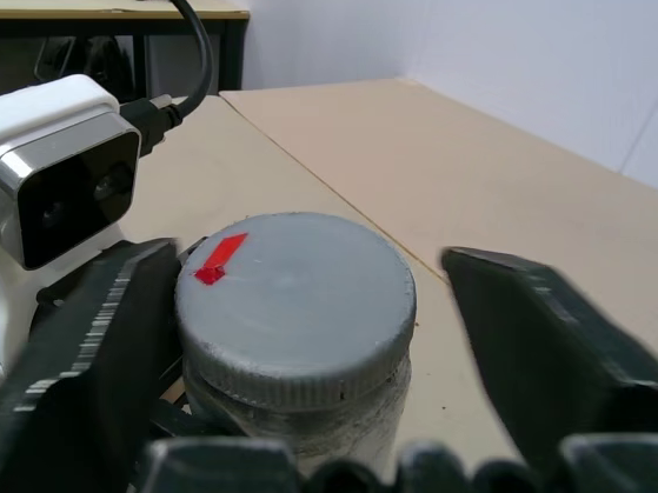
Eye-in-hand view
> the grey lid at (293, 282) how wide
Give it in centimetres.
4.3 centimetres
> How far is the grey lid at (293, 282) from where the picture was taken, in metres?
0.089 metres
